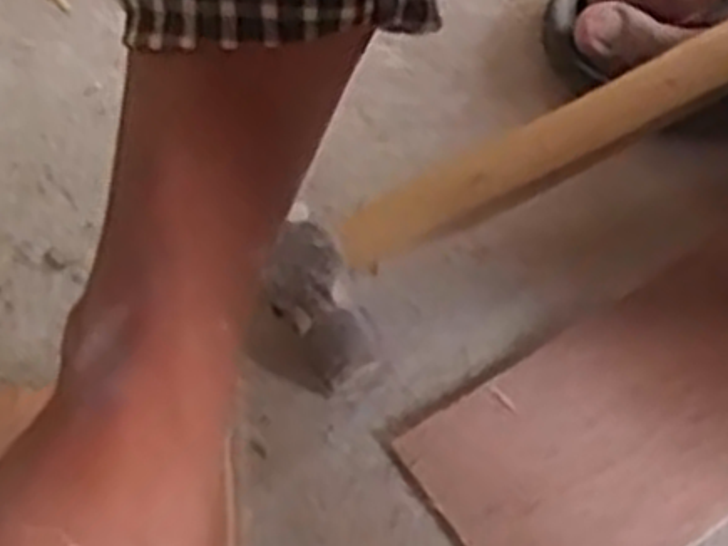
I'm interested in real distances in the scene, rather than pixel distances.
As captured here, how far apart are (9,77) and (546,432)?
0.972 ft

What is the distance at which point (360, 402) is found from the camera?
1.568ft

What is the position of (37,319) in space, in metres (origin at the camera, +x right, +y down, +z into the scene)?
(-0.132, 0.019, 0.501)

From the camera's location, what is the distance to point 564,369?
0.485 metres

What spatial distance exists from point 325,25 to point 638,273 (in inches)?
8.92

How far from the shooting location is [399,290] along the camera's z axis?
506mm

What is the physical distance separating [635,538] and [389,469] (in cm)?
9.2

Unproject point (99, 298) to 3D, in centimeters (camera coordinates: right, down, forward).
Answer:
(-7.5, 0.7, 35.0)

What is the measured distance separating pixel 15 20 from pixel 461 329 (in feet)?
0.879

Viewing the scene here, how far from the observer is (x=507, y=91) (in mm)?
578

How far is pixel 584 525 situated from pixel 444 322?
99 millimetres

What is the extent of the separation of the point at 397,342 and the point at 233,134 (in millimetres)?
181

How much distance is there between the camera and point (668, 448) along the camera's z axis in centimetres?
46.7

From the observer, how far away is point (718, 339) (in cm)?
49.1

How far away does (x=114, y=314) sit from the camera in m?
0.339

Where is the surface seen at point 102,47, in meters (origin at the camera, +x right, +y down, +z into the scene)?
(-0.124, -0.106, 0.581)

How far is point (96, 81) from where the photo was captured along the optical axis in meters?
0.571

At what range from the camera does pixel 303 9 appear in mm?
329
